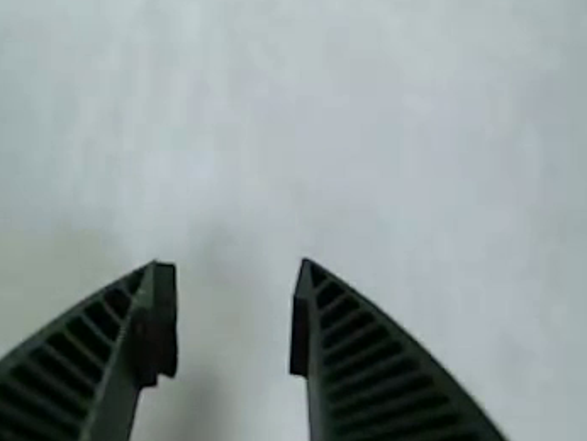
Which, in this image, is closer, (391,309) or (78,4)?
(391,309)

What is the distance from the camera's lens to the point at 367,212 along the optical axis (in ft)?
0.53

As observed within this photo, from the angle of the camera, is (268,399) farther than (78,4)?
No

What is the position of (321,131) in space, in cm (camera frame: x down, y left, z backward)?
(-1.9, -0.6, -16.7)

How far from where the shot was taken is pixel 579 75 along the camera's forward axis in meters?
0.16

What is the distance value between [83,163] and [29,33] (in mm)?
39

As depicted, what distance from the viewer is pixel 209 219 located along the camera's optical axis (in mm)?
164

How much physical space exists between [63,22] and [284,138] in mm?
64

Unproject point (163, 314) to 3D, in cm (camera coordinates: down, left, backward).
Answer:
(1.5, 2.1, -12.5)

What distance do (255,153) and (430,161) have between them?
0.04 meters

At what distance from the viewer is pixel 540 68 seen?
164 millimetres

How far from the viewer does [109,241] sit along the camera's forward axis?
0.543ft

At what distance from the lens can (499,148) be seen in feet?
0.53

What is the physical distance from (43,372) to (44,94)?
0.10m

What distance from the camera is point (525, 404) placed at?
14.8 cm

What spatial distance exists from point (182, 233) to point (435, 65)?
0.215 feet

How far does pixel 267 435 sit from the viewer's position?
15.1 centimetres

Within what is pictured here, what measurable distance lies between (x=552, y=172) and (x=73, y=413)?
10.6 centimetres

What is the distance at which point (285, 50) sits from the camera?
0.567ft

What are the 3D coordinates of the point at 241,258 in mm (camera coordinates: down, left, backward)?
(8, 11, -161)
